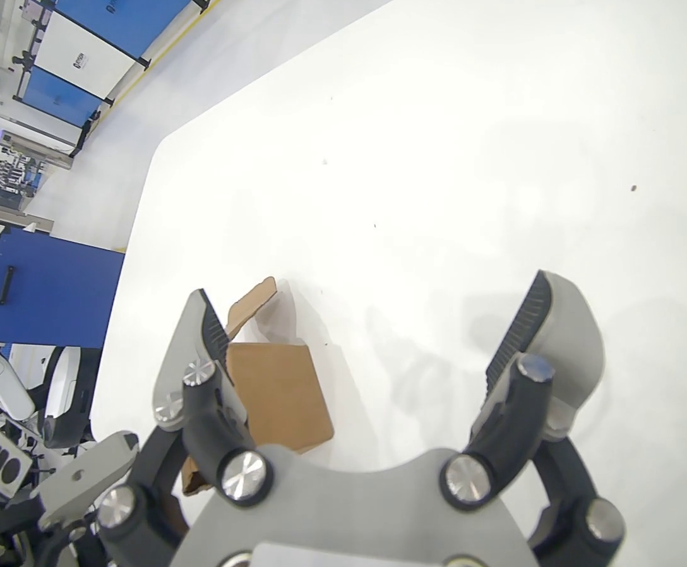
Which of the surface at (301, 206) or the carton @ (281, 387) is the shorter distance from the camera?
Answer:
the carton @ (281, 387)
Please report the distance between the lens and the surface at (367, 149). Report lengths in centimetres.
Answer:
28.7 cm
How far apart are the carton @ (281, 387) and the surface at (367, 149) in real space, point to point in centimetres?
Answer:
22.7 cm
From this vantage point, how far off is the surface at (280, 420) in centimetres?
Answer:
21.1 cm
